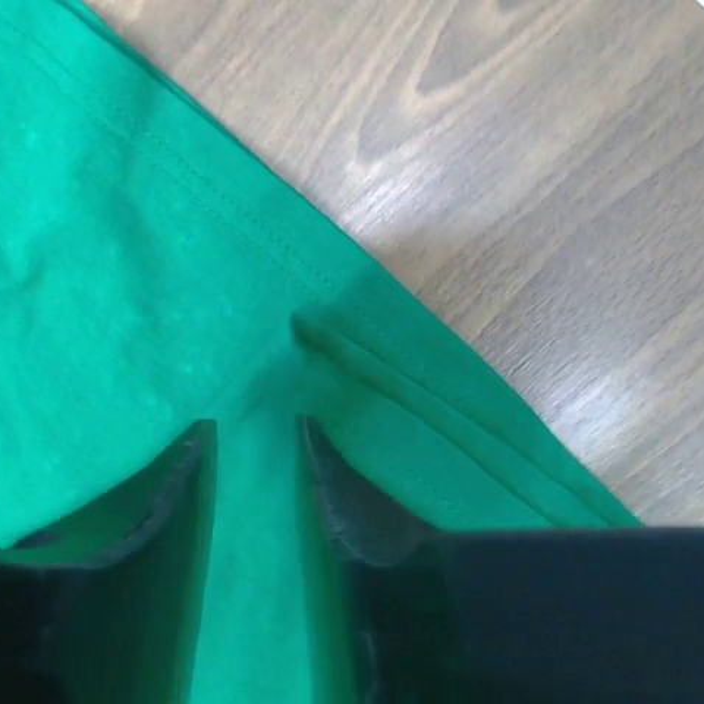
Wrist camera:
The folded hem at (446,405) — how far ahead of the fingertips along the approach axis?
Something like 1.4 centimetres.
